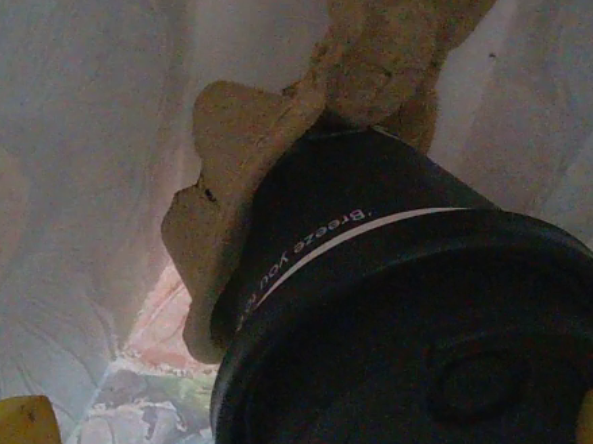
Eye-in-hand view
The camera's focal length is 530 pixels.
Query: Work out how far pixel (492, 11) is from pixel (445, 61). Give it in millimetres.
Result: 23 mm
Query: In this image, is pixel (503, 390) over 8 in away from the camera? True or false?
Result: false
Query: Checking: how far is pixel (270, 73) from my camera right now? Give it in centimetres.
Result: 20.1 cm
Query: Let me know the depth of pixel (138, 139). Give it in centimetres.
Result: 21.7 cm
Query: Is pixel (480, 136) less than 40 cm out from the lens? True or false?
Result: true
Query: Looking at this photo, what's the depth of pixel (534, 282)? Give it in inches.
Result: 3.5 in
